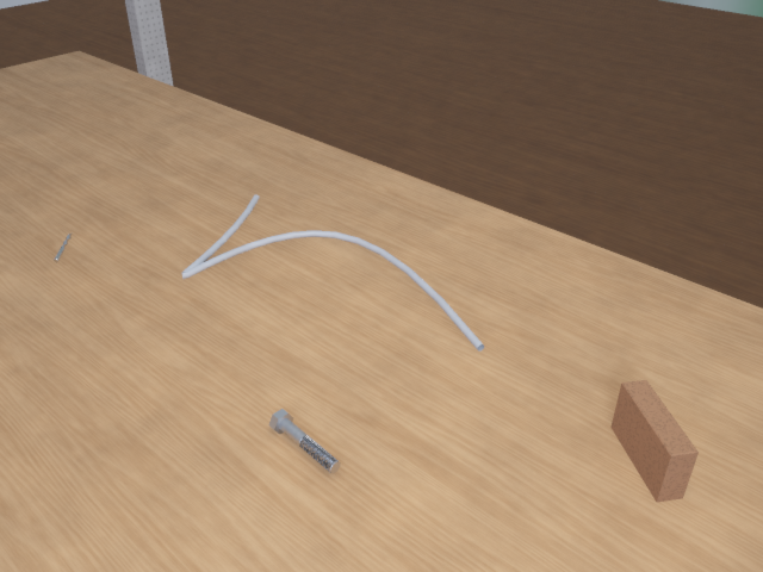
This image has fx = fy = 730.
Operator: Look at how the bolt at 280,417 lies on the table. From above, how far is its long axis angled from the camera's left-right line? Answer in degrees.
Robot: About 47°.
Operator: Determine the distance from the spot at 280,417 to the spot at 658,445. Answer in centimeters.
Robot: About 26.1 centimeters.
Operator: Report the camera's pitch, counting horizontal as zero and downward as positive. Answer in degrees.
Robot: About 34°.
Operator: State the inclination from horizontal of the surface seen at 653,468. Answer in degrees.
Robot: About 90°.
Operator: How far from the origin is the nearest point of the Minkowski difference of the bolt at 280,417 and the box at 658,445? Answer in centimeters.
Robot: About 20.4 centimeters.
